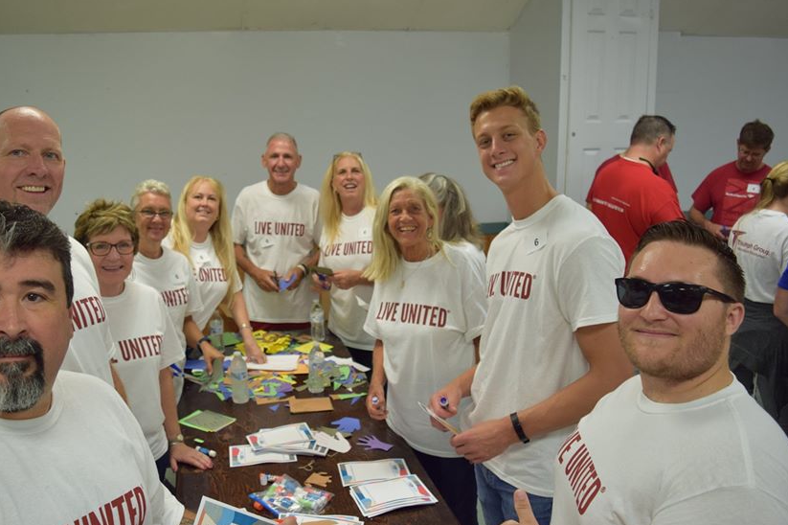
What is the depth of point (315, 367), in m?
2.52
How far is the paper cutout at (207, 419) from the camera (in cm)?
223.2
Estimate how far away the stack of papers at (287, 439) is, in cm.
198.1
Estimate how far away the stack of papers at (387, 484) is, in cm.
169.7
